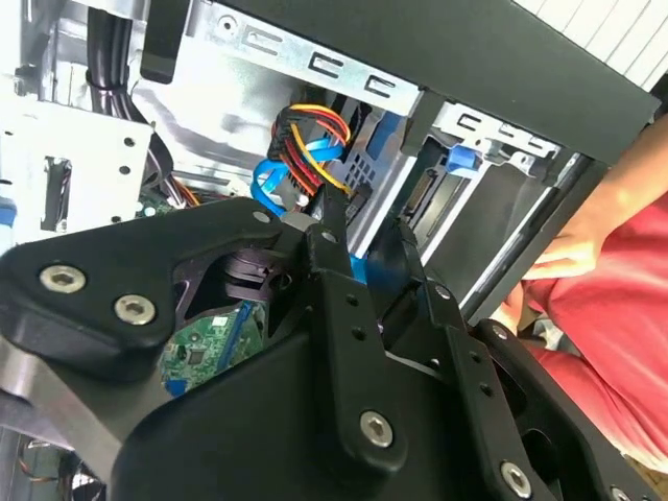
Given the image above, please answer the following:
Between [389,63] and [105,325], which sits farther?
[389,63]

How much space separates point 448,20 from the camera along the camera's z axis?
13.6 centimetres

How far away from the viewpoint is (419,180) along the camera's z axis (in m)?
0.206

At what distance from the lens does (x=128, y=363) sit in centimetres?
6.3

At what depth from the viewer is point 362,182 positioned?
233 millimetres

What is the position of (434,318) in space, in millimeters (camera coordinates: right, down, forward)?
(27, 19, 109)

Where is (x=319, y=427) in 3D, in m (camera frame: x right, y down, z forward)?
(-0.002, 0.028, 0.065)

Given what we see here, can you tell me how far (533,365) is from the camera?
109 millimetres

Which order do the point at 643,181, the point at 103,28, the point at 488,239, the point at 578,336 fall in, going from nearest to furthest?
the point at 103,28 < the point at 488,239 < the point at 643,181 < the point at 578,336

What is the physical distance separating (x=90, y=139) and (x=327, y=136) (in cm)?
12.9

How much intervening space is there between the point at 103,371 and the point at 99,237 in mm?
26

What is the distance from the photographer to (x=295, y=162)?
203 millimetres

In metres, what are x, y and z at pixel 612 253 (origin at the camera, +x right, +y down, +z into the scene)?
(0.480, 0.008, 0.703)

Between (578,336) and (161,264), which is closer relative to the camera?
(161,264)

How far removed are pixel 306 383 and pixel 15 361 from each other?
45mm

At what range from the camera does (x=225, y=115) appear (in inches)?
11.90

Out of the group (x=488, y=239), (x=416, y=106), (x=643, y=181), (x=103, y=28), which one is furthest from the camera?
(x=643, y=181)

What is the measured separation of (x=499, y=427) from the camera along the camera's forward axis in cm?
7.5

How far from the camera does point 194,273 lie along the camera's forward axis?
0.294 ft

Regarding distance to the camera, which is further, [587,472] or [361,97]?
[361,97]

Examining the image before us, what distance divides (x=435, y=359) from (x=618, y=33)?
1.482ft

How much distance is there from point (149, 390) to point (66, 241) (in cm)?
3.0

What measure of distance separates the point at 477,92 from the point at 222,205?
4.28 inches
